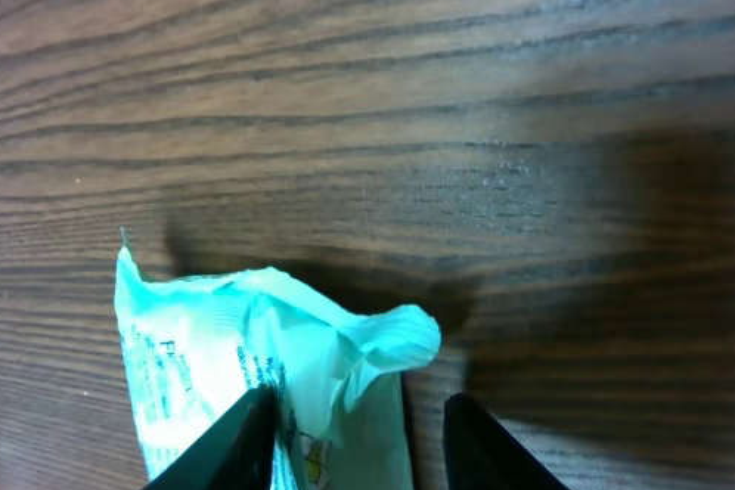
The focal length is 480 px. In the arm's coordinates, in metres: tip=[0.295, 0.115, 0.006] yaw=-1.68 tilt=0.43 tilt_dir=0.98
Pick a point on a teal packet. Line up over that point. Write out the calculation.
Teal packet: at (228, 332)
Where the gripper would land: (371, 403)
Error right in the picture ≈ -0.031 m
Error up in the picture ≈ 0.013 m
Picture right, in the arm's axes = (cos(yaw), sin(yaw)) = (cos(-1.68), sin(-1.68)) = (-0.109, -0.994)
Picture up, in the arm's axes = (-sin(yaw), cos(yaw)) = (0.994, -0.109)
Move = error right × picture right + error up × picture up = -0.031 × (-0.109, -0.994) + 0.013 × (0.994, -0.109) = (0.016, 0.029) m
New position = tip + move = (0.295, 0.115) + (0.016, 0.029) = (0.311, 0.144) m
Length of the move = √(0.016² + 0.029²) = 0.033 m
Already lined up (within 0.02 m)? 0.033 ≥ 0.02, so no
